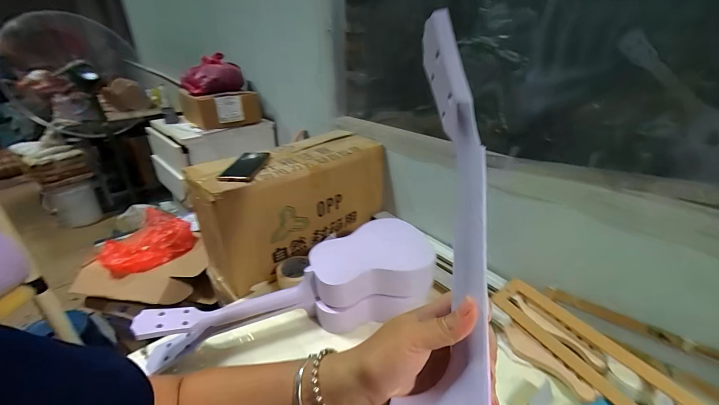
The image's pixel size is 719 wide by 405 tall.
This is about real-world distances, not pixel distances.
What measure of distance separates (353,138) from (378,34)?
48.7cm

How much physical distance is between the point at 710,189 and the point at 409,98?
1.23 metres

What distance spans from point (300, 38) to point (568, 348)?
4.032ft

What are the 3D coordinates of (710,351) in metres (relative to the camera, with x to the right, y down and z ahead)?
(0.568, 0.241, 0.499)

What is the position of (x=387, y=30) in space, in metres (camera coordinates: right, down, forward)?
(0.101, -0.619, 1.108)

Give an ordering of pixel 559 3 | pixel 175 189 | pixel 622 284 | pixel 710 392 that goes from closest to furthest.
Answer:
pixel 710 392
pixel 622 284
pixel 559 3
pixel 175 189

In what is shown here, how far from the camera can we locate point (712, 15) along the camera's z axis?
0.68 m

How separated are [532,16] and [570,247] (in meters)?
0.66

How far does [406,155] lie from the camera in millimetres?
937

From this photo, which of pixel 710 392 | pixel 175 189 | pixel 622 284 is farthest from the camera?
pixel 175 189

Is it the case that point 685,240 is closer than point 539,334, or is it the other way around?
point 685,240

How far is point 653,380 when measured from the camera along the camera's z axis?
533mm

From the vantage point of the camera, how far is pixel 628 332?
583mm

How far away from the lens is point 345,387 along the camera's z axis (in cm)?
22.4

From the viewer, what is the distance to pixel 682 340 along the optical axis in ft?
1.72

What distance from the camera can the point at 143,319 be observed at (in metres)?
0.56

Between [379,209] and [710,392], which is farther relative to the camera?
[379,209]

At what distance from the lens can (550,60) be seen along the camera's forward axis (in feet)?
3.19

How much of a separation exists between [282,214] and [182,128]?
2.896 feet

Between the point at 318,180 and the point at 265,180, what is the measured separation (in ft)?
0.46

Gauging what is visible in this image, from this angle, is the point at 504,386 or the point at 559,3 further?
the point at 559,3

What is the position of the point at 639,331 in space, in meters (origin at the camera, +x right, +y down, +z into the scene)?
(0.517, 0.239, 0.569)

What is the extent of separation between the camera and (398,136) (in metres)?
0.93
